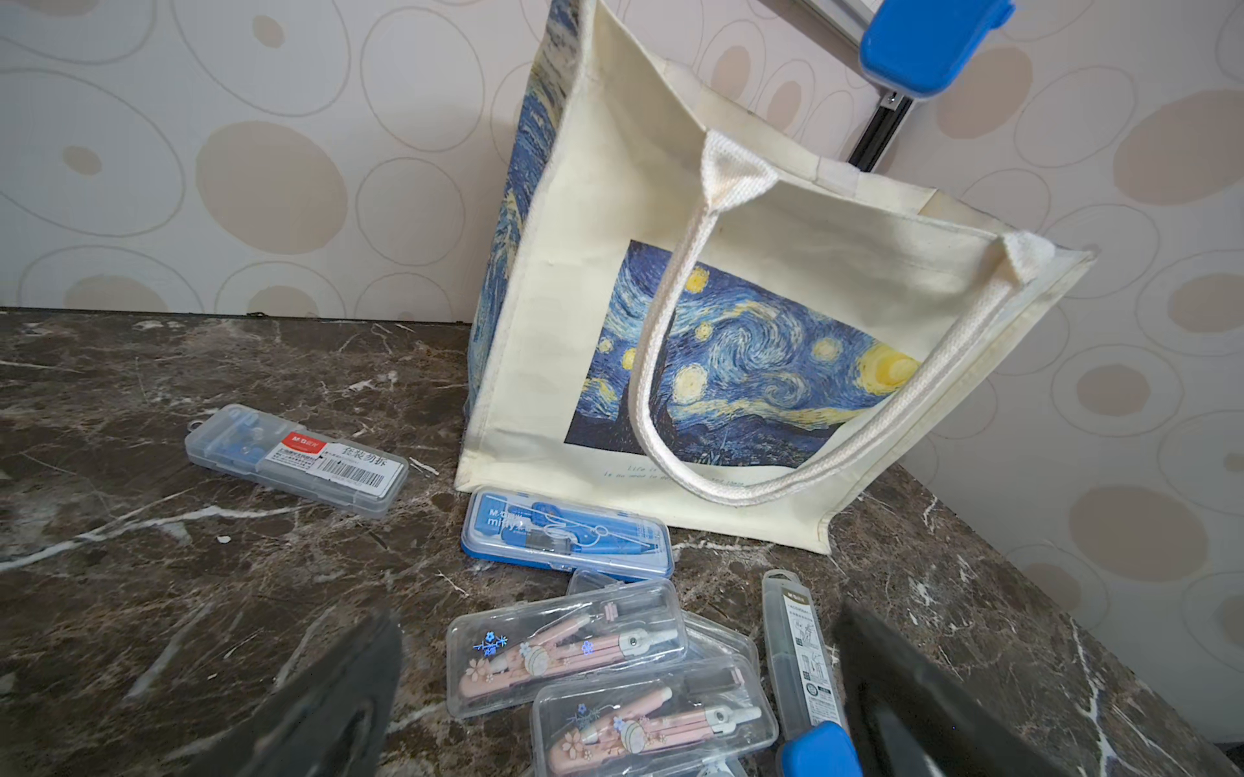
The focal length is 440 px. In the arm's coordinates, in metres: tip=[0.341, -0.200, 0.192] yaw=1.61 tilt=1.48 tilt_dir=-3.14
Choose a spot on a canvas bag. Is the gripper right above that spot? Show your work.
Canvas bag: pixel (810, 298)
Where the gripper would land: below the image
Error right in the image ~ 0.117 m
Error up in the image ~ 0.208 m
Image right, in the arm's axes = (cos(yaw), sin(yaw)) = (cos(1.61), sin(1.61)) = (-0.039, 0.999)
Image up, in the arm's axes = (-sin(yaw), cos(yaw)) = (-0.999, -0.039)
Move = error right * image right + error up * image up = 0.117 * (-0.039, 0.999) + 0.208 * (-0.999, -0.039) = (-0.212, 0.109) m
Target = tip + move = (0.341, -0.200) + (-0.212, 0.109) = (0.129, -0.091) m
Length of the move = sqrt((-0.212)**2 + 0.109**2) = 0.238 m
Lined up (within 0.02 m)? 0.238 >= 0.02, so no
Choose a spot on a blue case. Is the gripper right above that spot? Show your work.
Blue case: pixel (525, 529)
Where the gripper would land: below the image
Error right in the image ~ -0.007 m
Error up in the image ~ 0.155 m
Image right, in the arm's axes = (cos(yaw), sin(yaw)) = (cos(1.61), sin(1.61)) = (-0.039, 0.999)
Image up, in the arm's axes = (-sin(yaw), cos(yaw)) = (-0.999, -0.039)
Move = error right * image right + error up * image up = -0.007 * (-0.039, 0.999) + 0.155 * (-0.999, -0.039) = (-0.155, -0.013) m
Target = tip + move = (0.341, -0.200) + (-0.155, -0.013) = (0.186, -0.213) m
Length of the move = sqrt((-0.155)**2 + (-0.013)**2) = 0.156 m
Lined up (within 0.02 m)? 0.156 >= 0.02, so no
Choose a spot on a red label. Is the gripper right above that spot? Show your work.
Red label: pixel (295, 441)
Where the gripper would land: below the image
Error right in the image ~ -0.170 m
Error up in the image ~ 0.177 m
Image right, in the arm's axes = (cos(yaw), sin(yaw)) = (cos(1.61), sin(1.61)) = (-0.039, 0.999)
Image up, in the arm's axes = (-sin(yaw), cos(yaw)) = (-0.999, -0.039)
Move = error right * image right + error up * image up = -0.170 * (-0.039, 0.999) + 0.177 * (-0.999, -0.039) = (-0.170, -0.177) m
Target = tip + move = (0.341, -0.200) + (-0.170, -0.177) = (0.171, -0.377) m
Length of the move = sqrt((-0.170)**2 + (-0.177)**2) = 0.245 m
Lined up (within 0.02 m)? 0.245 >= 0.02, so no
